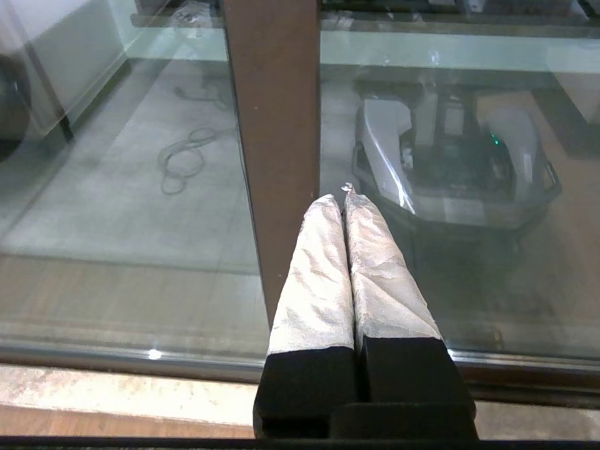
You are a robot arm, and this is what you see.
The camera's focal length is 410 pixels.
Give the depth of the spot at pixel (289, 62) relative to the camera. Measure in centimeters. 19.0 cm
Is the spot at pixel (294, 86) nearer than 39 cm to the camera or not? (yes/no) Yes
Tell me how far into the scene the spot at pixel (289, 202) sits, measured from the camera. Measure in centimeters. 25.9 cm
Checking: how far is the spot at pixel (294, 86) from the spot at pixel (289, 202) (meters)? 0.081 m
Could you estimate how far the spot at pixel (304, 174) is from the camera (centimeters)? 24.0 cm
